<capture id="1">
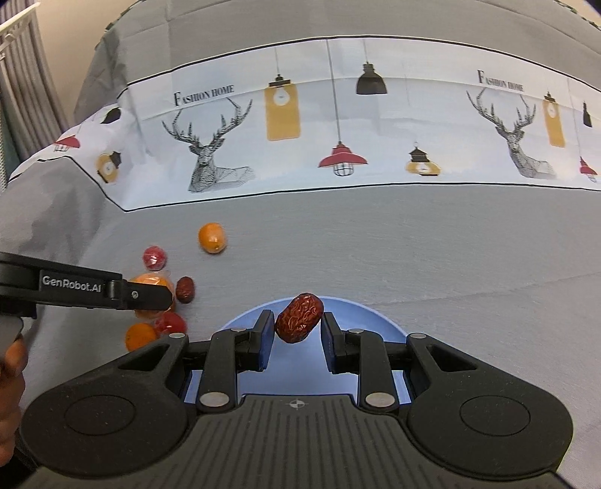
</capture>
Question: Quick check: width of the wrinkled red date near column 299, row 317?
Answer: Approximately 2 cm.

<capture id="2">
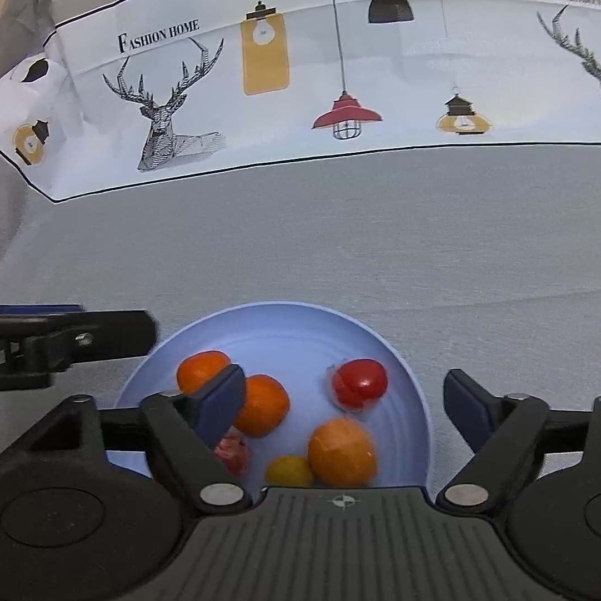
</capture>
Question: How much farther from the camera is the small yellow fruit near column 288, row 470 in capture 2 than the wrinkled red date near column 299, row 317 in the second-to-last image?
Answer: 6 cm.

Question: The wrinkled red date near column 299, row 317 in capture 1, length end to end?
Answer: Approximately 3 cm.

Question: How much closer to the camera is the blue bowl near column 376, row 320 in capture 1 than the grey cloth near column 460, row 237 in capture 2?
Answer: 10 cm.

